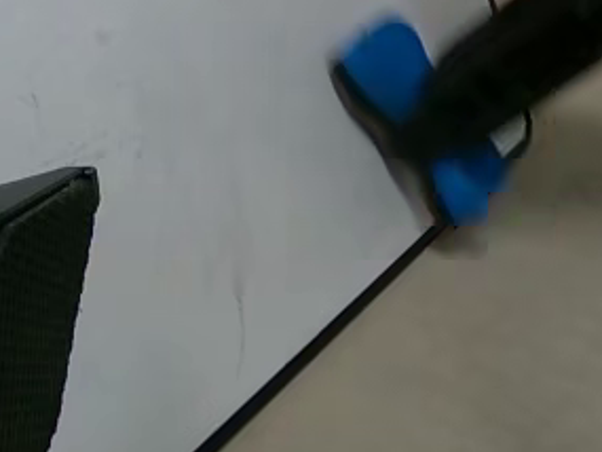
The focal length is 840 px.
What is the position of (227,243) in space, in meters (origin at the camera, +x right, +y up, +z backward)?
(-0.022, -0.005, -0.245)

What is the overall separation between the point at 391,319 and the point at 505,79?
89 millimetres

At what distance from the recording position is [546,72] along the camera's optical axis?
0.828ft

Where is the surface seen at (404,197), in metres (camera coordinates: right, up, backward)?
(0.038, 0.011, -0.312)

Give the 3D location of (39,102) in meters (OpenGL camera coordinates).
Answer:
(-0.064, 0.030, -0.202)

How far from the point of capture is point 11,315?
75 mm

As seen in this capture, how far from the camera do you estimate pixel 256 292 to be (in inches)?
10.00

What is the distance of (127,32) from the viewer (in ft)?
0.726

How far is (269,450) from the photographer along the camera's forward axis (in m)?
0.241

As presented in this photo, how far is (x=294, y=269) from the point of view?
26.8 cm

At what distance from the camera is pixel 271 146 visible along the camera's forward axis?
260 millimetres

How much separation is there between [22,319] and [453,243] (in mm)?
257

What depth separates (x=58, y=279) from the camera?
0.089m

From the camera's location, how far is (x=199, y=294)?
23.7 centimetres
